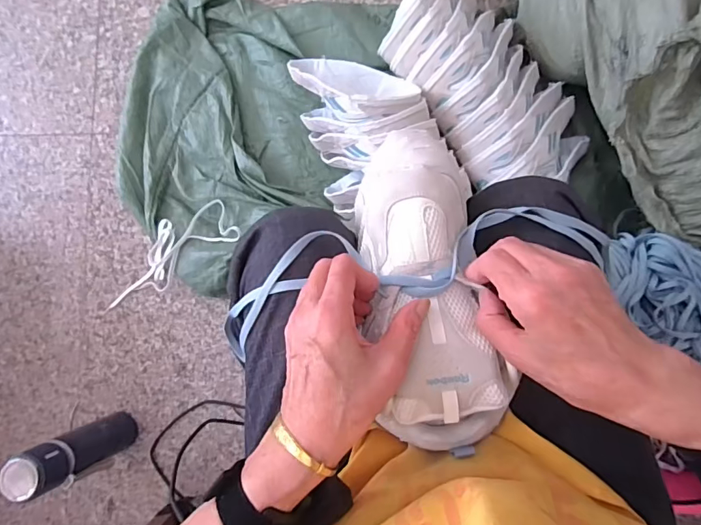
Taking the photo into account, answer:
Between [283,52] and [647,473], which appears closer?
[647,473]

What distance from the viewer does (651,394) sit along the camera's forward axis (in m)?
0.266

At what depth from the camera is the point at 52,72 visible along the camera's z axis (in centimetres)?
89.1

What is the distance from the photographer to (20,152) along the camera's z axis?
2.857 ft

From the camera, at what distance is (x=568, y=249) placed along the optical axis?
15.00 inches

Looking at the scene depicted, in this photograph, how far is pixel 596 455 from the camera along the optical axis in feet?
1.178

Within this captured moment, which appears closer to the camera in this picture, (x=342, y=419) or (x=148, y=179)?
(x=342, y=419)

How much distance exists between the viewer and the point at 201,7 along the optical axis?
84.8 centimetres

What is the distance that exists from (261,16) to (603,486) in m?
0.857

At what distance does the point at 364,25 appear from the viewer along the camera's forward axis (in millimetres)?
850

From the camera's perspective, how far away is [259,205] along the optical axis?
0.826 m

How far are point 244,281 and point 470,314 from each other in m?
0.199

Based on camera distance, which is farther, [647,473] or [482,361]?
[647,473]

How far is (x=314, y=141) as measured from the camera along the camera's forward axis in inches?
31.08

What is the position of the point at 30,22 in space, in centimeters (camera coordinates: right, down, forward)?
(-62.4, -46.9, 90.3)

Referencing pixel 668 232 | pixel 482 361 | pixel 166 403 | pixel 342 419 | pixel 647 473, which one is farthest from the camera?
pixel 166 403

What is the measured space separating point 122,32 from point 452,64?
2.100 feet

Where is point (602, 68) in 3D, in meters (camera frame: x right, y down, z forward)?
(0.379, -0.291, 0.694)

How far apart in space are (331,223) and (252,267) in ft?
0.267

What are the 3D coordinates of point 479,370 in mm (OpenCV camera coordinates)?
(92, 77, 328)

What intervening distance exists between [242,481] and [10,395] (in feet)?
2.473

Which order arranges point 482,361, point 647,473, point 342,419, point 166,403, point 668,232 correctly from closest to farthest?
point 342,419 < point 482,361 < point 647,473 < point 668,232 < point 166,403

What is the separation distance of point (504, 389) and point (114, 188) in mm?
789
